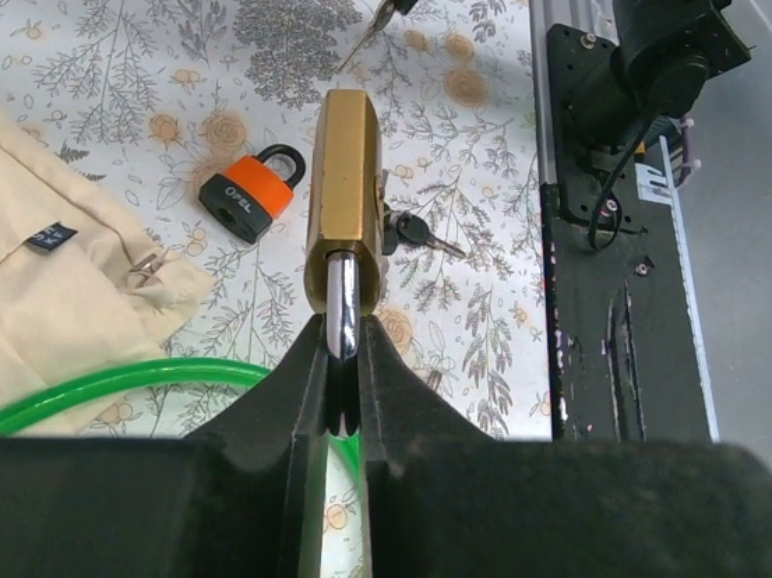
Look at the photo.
(1) Would a 10 cm slot accommodate the small padlock widthwise? Return a boolean.
Solution: True
(2) What distance is there between the small padlock located at [246, 194] and the key located at [415, 235], in centimeters? Leave out the unit.
Solution: 11.9
(3) Depth of the small padlock from the viewer, in centimeters? Leave out the unit.
Solution: 36.4
